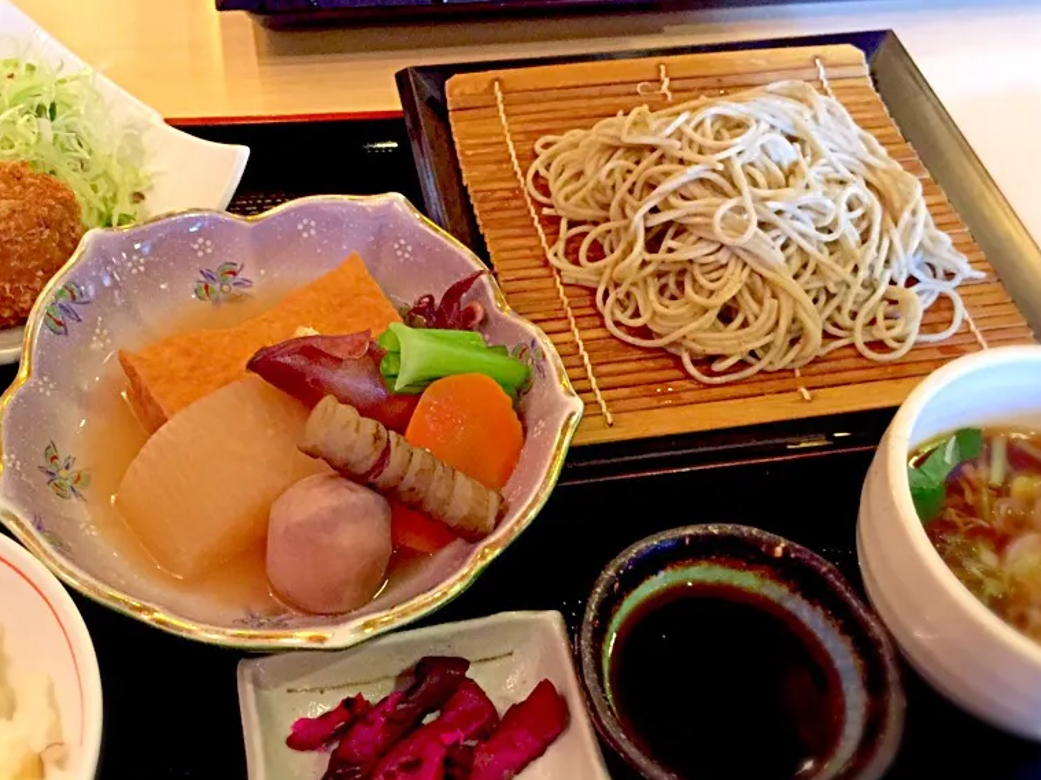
The bamboo noodle tray at (660, 373) is how far from the camera?
Options: 83.5 centimetres | 40.2 centimetres
40.2 centimetres
How far does the fried tofu slice at (236, 344) lie from the point of view of this shot?
Options: 37.8 centimetres | 22.4 centimetres | 63.7 centimetres
37.8 centimetres
Give me the range from the camera to the black dipping sauce bowl at (741, 675).
Options: 51.0 centimetres | 125.9 centimetres | 32.5 centimetres | 80.2 centimetres
32.5 centimetres
What's the depth to the cold soba noodle at (746, 233)?
Options: 41.5 centimetres | 21.6 centimetres | 79.8 centimetres
41.5 centimetres
farther from camera: pixel (509, 444) or pixel (960, 294)?
Options: pixel (509, 444) | pixel (960, 294)
pixel (960, 294)
Determine whether pixel (67, 366) is positioned farther from the camera than pixel (584, 775).
Options: Yes | No
Yes
